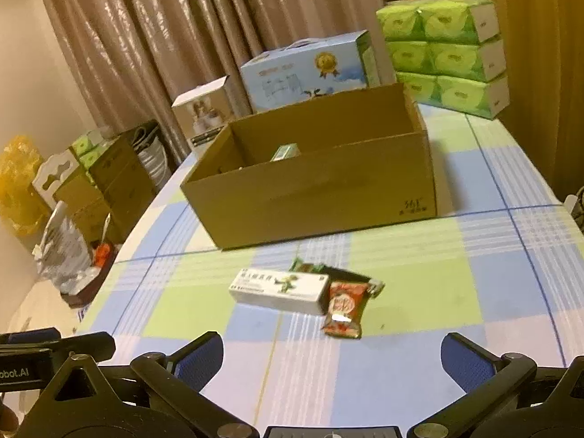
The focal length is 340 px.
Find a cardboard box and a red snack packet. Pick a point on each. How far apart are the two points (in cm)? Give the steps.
Cardboard box: pixel (361, 170), depth: about 39.0 cm
Red snack packet: pixel (349, 297), depth: about 35.8 cm
Offset in the image plane: about 14.7 cm
Depth offset = 39.0 - 35.8 = 3.2 cm
Straight-line distance = sqrt(offset in the image plane^2 + depth offset^2) = sqrt(14.7^2 + 3.2^2) = 15.0 cm
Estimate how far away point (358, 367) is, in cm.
31.1
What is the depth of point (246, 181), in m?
0.41
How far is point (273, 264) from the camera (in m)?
0.46
